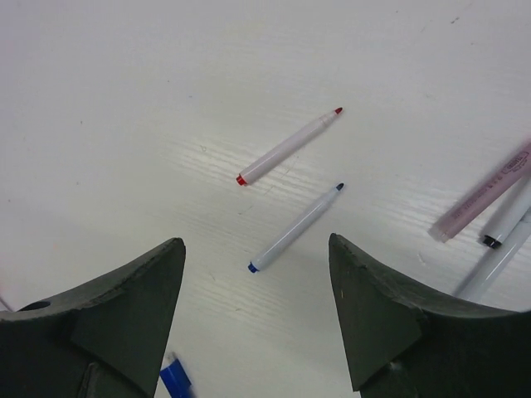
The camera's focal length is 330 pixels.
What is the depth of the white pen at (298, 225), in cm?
23.3
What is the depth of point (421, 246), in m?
0.209
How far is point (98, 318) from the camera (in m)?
0.074
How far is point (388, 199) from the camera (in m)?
0.214
